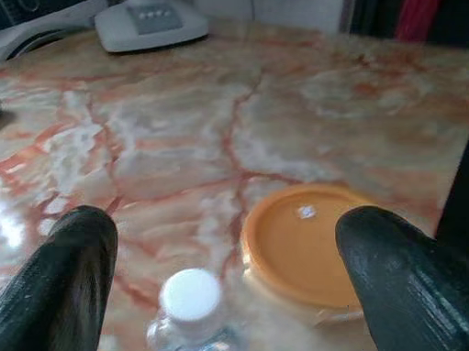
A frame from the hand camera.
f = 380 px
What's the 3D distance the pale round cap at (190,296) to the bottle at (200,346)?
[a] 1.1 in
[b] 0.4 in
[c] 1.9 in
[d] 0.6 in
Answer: a
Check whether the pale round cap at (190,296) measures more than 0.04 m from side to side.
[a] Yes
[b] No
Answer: b
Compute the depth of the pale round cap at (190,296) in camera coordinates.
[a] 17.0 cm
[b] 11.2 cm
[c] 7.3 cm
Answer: a
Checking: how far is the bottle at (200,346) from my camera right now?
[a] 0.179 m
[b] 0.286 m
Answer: a
